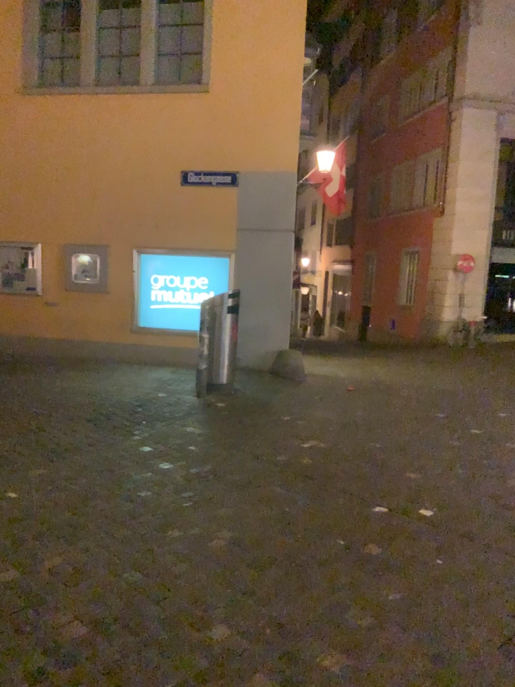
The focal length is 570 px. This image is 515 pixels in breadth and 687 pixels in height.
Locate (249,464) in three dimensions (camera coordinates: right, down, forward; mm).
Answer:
(-55, 998, 4465)

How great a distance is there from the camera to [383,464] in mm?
4562

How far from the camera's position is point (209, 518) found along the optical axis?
3.46 m

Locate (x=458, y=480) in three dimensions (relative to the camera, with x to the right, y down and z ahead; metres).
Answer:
(1.51, 1.08, 4.29)

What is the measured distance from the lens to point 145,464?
4.36 m

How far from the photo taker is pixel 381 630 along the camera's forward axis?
95.4 inches

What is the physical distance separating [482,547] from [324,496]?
1041 mm

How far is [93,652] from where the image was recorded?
7.34 feet

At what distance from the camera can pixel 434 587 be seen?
278cm

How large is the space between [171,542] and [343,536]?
0.97 meters

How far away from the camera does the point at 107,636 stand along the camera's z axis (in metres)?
2.33

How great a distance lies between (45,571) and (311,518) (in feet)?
5.08

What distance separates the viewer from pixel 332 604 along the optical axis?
2.61 meters

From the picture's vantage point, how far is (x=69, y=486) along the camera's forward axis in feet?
12.7

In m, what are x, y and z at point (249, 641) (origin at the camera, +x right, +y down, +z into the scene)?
(-0.03, 1.24, 2.33)
